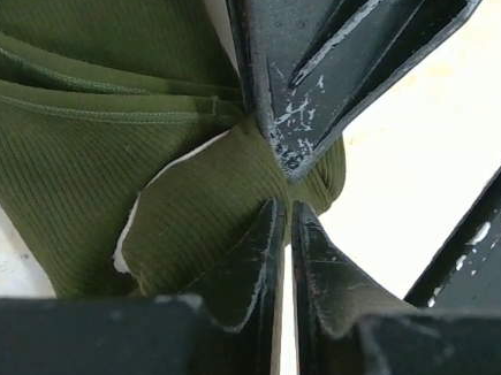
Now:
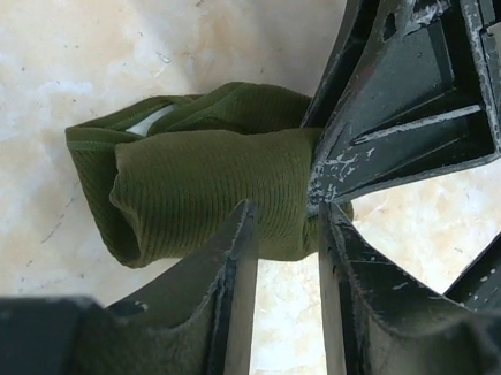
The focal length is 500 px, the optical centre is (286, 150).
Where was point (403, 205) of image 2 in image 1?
[405, 119]
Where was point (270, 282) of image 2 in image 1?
hidden
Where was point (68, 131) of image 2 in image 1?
moved
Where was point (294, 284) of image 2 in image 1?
hidden
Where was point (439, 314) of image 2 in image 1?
on the gripper
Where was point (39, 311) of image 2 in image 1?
on the gripper
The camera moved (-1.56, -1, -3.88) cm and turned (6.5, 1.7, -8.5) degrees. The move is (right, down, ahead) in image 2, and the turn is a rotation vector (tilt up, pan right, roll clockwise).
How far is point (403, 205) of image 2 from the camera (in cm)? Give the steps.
Match in image 1: (405, 119)
Lens distortion: small
Without the rotation = (405, 119) rotated by (-6.5, -1.7, 8.5) degrees = (389, 192)
Disparity in x = 389 - 403 = -14 px
Pixels from centre = 389 - 286 = 103 px
Depth = (focal length · move right - pixels from centre · move ahead) / disparity = (500 · (-1.56) - 103 · (-3.88)) / (-14) = (-780 - (-399.64)) / (-14) = -380.36 / (-14) = 27.2 cm
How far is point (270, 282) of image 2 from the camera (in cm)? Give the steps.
Match in image 1: hidden, so can't triangulate
Depth ≈ 22.5 cm
